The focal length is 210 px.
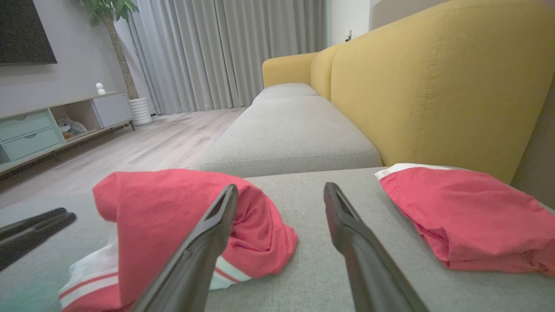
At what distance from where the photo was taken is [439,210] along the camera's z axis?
23.0 cm

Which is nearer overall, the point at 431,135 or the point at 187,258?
the point at 187,258

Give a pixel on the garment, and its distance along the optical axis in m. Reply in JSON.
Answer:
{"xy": [174, 208], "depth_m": 0.181}

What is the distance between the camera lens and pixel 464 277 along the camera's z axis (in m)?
0.193

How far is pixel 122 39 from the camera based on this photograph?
3.073 metres

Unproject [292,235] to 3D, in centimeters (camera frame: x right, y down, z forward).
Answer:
(1.6, 6.9, 23.8)

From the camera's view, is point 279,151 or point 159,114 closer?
point 279,151

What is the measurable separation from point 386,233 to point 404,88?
435 mm

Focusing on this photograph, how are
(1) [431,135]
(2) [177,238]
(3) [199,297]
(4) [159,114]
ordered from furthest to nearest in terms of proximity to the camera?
(4) [159,114]
(1) [431,135]
(2) [177,238]
(3) [199,297]

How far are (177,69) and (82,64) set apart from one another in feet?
4.234

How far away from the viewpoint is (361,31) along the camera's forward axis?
1.661 metres

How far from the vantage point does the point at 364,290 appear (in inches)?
2.48

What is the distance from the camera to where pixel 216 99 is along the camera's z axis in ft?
11.910

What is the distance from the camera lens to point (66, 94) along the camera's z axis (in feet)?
7.359

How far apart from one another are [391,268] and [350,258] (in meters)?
0.014

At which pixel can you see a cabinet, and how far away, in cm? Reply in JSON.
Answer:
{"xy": [43, 126], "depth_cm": 170.5}

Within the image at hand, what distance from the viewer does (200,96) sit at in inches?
142.56

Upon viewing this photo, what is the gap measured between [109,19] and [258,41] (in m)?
1.945

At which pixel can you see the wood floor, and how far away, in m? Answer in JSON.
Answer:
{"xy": [164, 139], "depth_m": 2.245}

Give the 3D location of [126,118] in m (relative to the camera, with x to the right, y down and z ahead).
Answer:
(-1.900, -0.686, 2.652)
